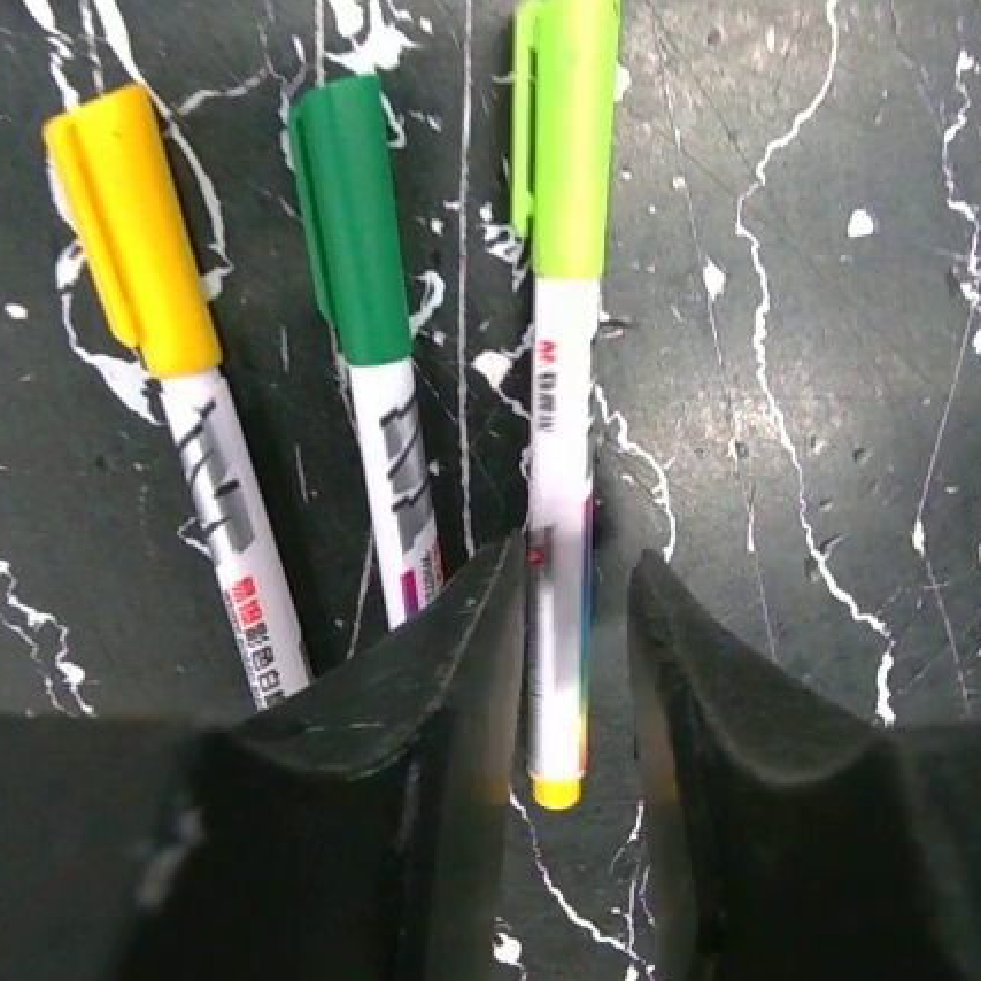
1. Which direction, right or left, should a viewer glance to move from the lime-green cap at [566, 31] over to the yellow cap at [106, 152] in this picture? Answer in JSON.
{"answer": "left"}
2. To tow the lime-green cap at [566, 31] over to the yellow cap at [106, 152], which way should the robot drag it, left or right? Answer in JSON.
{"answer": "left"}
